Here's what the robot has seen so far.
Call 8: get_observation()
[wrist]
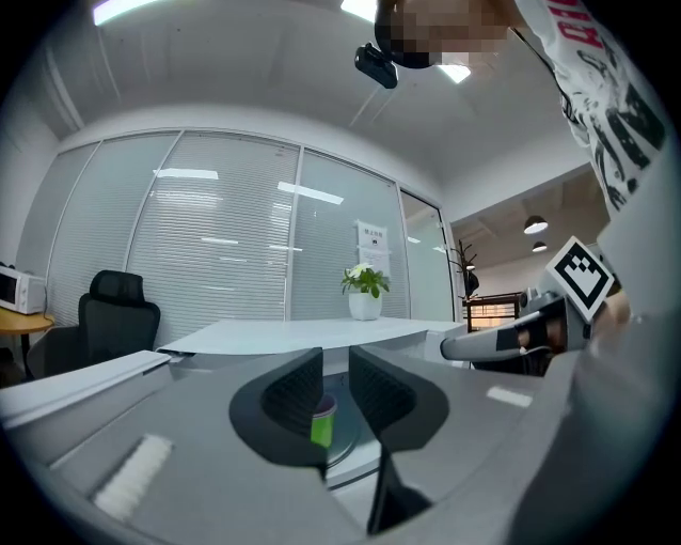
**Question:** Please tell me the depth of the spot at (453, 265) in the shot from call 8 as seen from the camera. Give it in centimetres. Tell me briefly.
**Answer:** About 190.0 cm.

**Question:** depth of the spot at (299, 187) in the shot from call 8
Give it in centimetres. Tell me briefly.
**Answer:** Depth: 109.5 cm.

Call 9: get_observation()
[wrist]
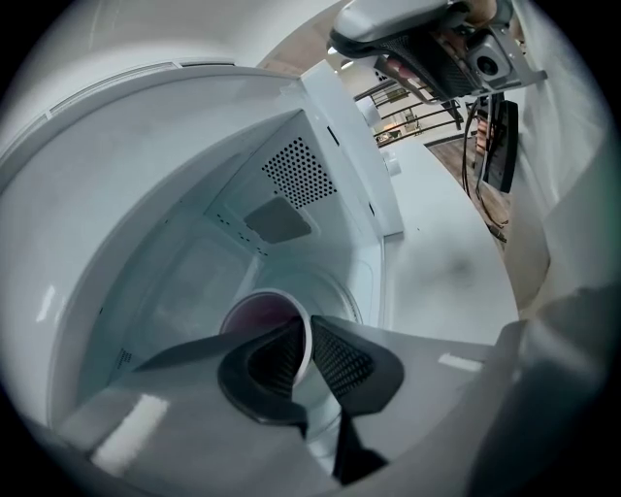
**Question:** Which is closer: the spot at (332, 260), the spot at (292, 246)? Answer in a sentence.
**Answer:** The spot at (332, 260) is closer.

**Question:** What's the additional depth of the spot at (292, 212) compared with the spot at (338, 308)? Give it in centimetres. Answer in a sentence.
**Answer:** I'd say 2.5 cm.

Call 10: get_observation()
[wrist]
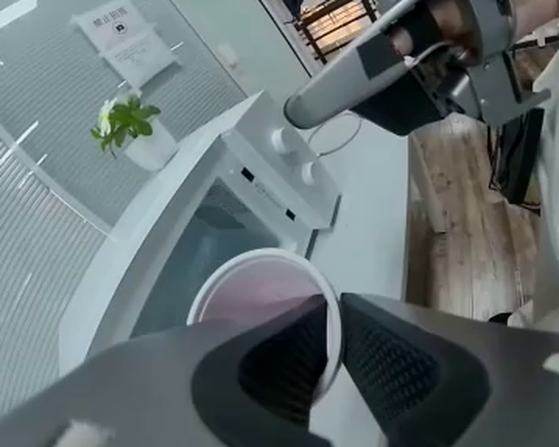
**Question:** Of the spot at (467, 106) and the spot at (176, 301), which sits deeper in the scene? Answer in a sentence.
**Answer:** The more distant is the spot at (176, 301).

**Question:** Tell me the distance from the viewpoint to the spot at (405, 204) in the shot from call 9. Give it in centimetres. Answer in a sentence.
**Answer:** It's roughly 25.8 cm from the lens.

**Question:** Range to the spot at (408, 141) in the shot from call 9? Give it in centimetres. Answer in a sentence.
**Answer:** It's roughly 39.7 cm from the lens.

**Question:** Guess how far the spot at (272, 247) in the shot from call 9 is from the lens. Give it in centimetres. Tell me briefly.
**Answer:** Roughly 28.2 cm from the viewpoint.

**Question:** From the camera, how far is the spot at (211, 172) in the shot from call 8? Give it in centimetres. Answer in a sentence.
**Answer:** The depth is 80.9 cm.

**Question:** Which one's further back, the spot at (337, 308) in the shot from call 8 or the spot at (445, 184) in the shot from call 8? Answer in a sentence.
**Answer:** The more distant is the spot at (445, 184) in the shot from call 8.

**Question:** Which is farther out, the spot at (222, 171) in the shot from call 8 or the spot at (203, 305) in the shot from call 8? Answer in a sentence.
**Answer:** The spot at (222, 171) in the shot from call 8 is the farther one.

